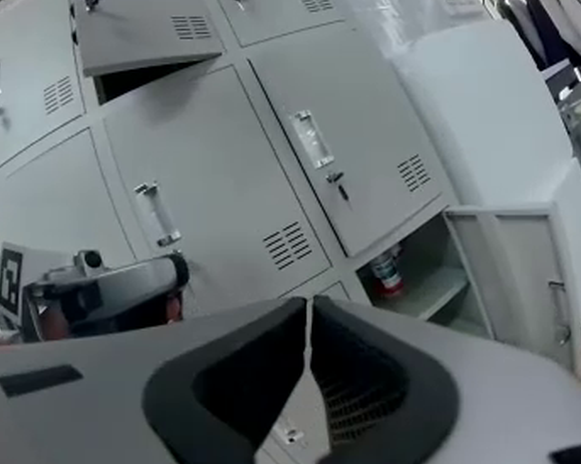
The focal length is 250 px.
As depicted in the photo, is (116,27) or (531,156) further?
(531,156)

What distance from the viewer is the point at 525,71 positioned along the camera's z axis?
464 millimetres

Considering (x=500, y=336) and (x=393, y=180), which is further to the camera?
(x=500, y=336)

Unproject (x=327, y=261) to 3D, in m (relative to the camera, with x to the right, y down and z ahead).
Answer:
(0.066, 0.054, 0.464)

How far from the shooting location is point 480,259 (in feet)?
1.550

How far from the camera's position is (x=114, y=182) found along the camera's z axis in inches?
15.69

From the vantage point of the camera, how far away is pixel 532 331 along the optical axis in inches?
15.79

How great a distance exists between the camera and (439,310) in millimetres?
808

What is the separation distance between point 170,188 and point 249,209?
0.460ft

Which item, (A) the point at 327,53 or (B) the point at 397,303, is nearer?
(A) the point at 327,53

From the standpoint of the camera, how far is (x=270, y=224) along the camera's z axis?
444mm

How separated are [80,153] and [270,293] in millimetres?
423

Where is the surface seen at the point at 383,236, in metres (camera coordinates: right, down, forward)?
(0.176, 0.012, 0.473)

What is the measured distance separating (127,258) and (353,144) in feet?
1.476

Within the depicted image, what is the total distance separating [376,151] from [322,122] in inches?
4.79

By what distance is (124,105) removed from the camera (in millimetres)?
390

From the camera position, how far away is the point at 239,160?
42.9 centimetres

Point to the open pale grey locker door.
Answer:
[569,253]
